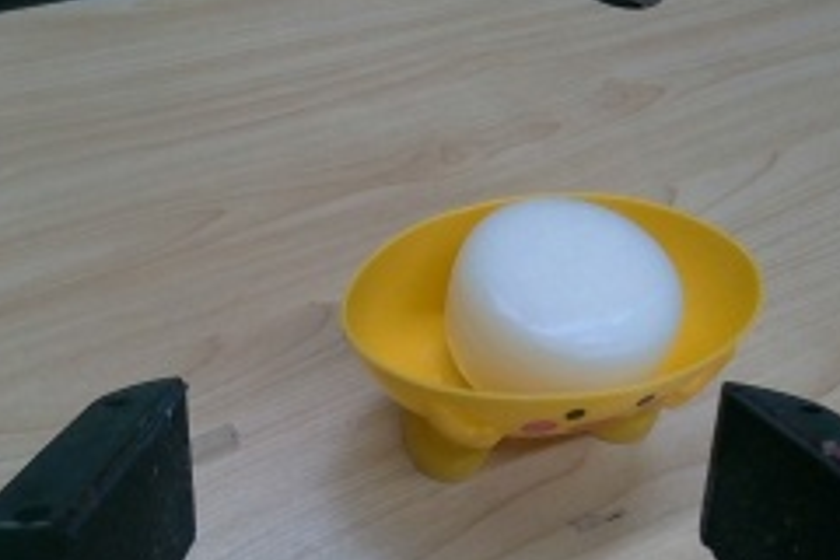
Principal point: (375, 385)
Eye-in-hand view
[request] Give the white ball's coordinates in the camera frame, in inches, with axes x right, y down, z forward.
[reply] (2.0, -1.0, 8.0)
